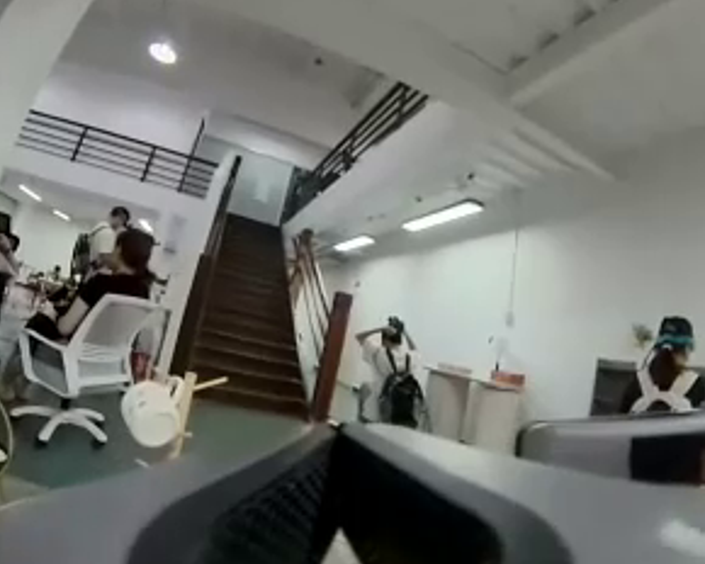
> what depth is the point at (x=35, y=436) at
135 centimeters
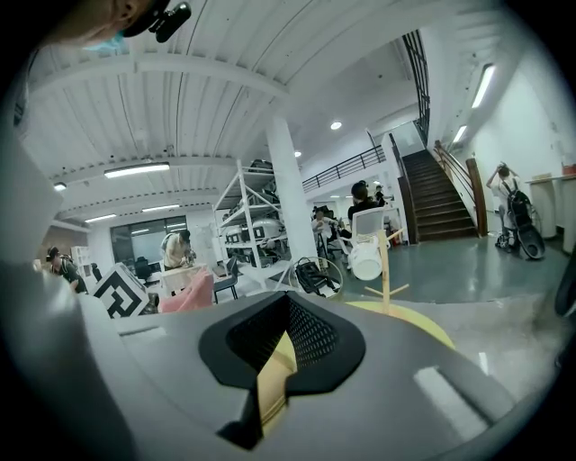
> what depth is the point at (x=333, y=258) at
243 centimeters
